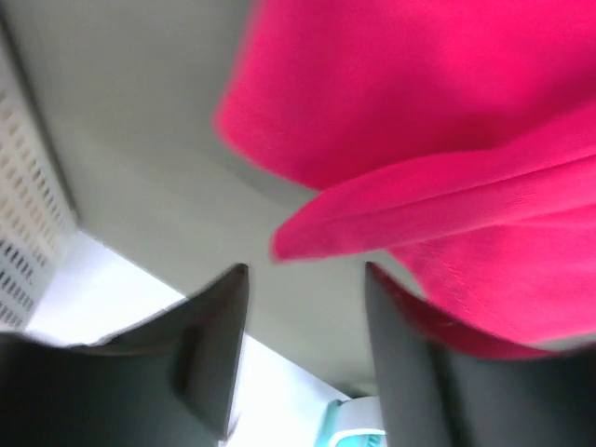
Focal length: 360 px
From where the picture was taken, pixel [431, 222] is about 0.094 metres away.
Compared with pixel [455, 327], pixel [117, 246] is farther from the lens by 0.245 metres.
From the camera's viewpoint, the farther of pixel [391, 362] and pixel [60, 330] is pixel [60, 330].
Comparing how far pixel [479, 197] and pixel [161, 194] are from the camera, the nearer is pixel [479, 197].
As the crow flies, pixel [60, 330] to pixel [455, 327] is 0.384 metres.
